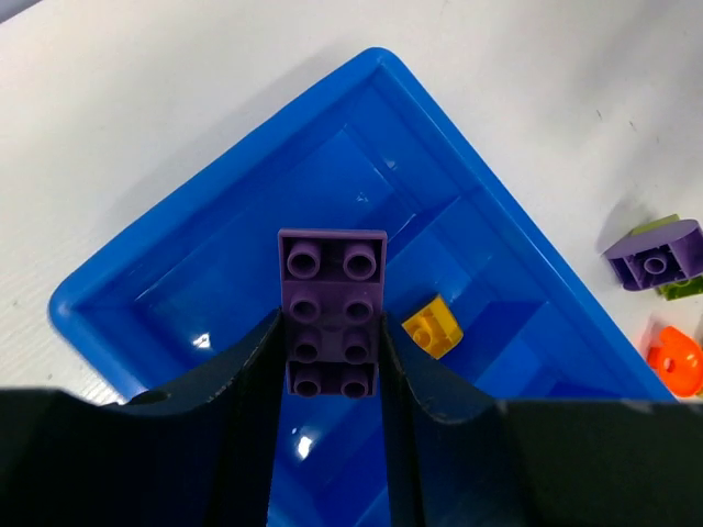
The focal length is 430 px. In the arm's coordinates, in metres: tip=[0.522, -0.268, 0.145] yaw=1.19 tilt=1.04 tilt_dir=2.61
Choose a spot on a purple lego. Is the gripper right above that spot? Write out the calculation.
Purple lego: pixel (333, 269)
Going straight down, the gripper lands at: (332, 317)
Error right in the image ≈ -0.003 m
Error up in the image ≈ 0.015 m
Image right, in the arm's axes = (cos(yaw), sin(yaw)) = (cos(1.19), sin(1.19)) = (0.372, 0.928)
Image up, in the arm's axes = (-sin(yaw), cos(yaw)) = (-0.928, 0.372)
Move = error right × image right + error up × image up = -0.003 × (0.372, 0.928) + 0.015 × (-0.928, 0.372) = (-0.015, 0.003) m
Target = tip + move = (0.522, -0.268) + (-0.015, 0.003) = (0.507, -0.265) m
Length of the move = √((-0.015)² + 0.003²) = 0.015 m
Lined up (within 0.02 m)? 0.015 < 0.02, so yes
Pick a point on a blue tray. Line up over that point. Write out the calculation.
Blue tray: pixel (363, 153)
Going straight down, the gripper lands at: (332, 317)
Error right in the image ≈ 0.044 m
Error up in the image ≈ 0.113 m
Image right, in the arm's axes = (cos(yaw), sin(yaw)) = (cos(1.19), sin(1.19)) = (0.372, 0.928)
Image up, in the arm's axes = (-sin(yaw), cos(yaw)) = (-0.928, 0.372)
Move = error right × image right + error up × image up = 0.044 × (0.372, 0.928) + 0.113 × (-0.928, 0.372) = (-0.088, 0.083) m
Target = tip + move = (0.522, -0.268) + (-0.088, 0.083) = (0.434, -0.185) m
Length of the move = √((-0.088)² + 0.083²) = 0.121 m
Lined up before moving (within 0.02 m)? 0.121 ≥ 0.02, so no
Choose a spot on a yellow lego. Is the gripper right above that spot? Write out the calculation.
Yellow lego: pixel (433, 328)
Going straight down, the gripper lands at: (332, 317)
Error right in the image ≈ 0.088 m
Error up in the image ≈ -0.004 m
Image right, in the arm's axes = (cos(yaw), sin(yaw)) = (cos(1.19), sin(1.19)) = (0.372, 0.928)
Image up, in the arm's axes = (-sin(yaw), cos(yaw)) = (-0.928, 0.372)
Move = error right × image right + error up × image up = 0.088 × (0.372, 0.928) + (-0.004) × (-0.928, 0.372) = (0.036, 0.080) m
Target = tip + move = (0.522, -0.268) + (0.036, 0.080) = (0.558, -0.188) m
Length of the move = √(0.036² + 0.080²) = 0.088 m
Lined up (within 0.02 m)? 0.088 ≥ 0.02, so no
